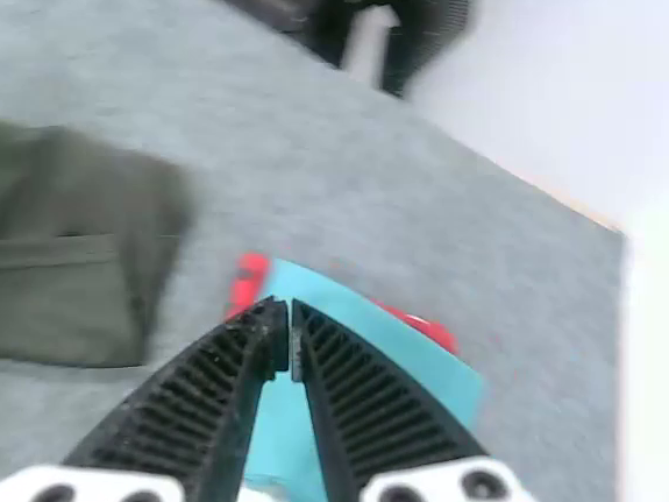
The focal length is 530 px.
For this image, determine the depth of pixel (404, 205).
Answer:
About 445 mm
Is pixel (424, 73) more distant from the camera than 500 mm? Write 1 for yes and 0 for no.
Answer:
1
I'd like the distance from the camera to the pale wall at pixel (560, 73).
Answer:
About 758 mm
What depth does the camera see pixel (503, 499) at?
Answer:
About 75 mm
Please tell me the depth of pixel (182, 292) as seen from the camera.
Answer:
About 343 mm
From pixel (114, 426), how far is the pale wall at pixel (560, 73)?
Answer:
About 810 mm
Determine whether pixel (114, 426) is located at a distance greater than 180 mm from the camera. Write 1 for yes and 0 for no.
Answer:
0
